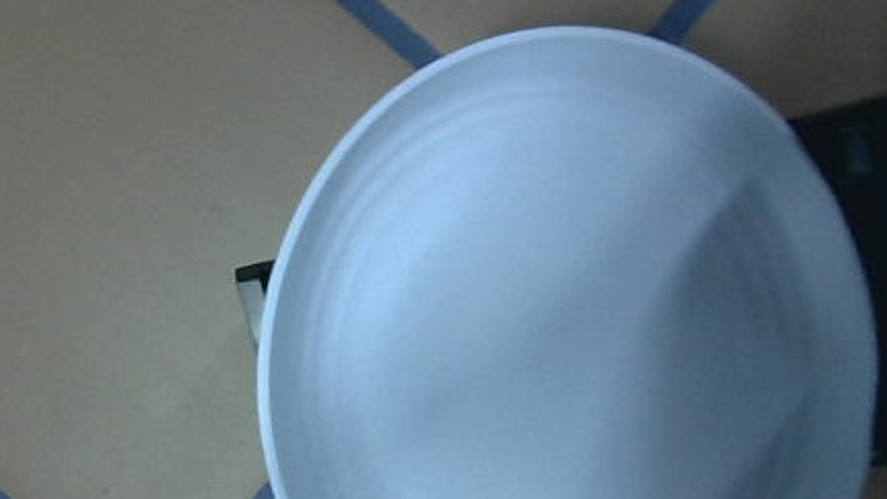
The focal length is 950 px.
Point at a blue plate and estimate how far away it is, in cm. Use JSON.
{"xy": [563, 377], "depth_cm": 30.6}
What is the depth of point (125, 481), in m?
0.363
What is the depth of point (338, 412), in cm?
29.4
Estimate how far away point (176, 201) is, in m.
0.344
